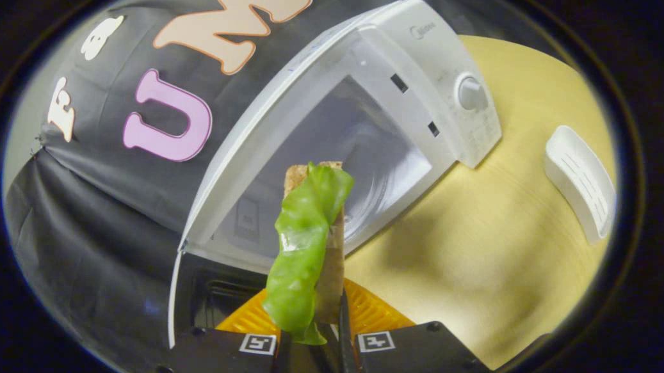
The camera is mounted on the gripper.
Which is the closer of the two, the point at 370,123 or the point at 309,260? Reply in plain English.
The point at 309,260 is nearer.

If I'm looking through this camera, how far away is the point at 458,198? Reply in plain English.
I'd say 25.0 centimeters.

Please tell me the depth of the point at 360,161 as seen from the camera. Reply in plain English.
It's 31.0 centimeters away.

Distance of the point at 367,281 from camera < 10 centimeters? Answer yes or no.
No.

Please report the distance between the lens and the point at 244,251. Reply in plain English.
Looks like 26.4 centimeters.

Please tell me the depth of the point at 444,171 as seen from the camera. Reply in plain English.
Around 26.7 centimeters.

